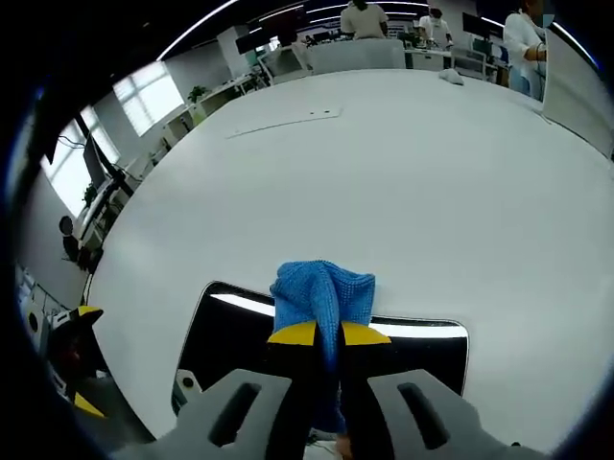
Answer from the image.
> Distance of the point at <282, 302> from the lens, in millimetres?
137
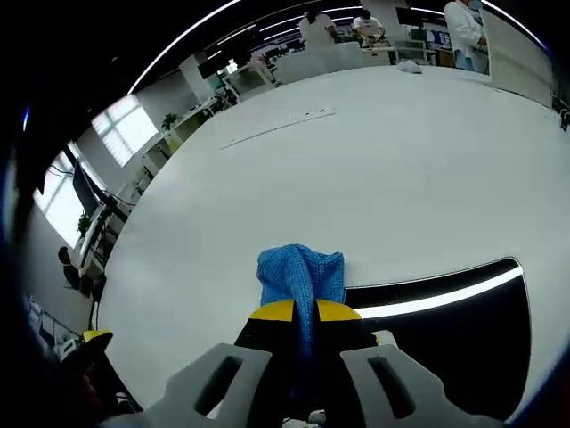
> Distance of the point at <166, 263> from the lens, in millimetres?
227
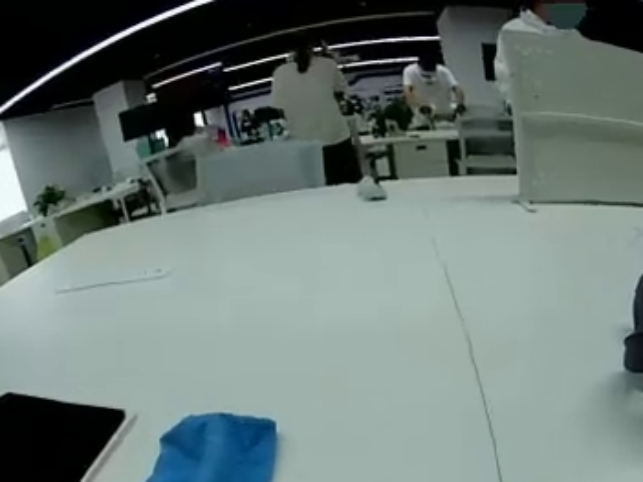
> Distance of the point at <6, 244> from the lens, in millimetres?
3903
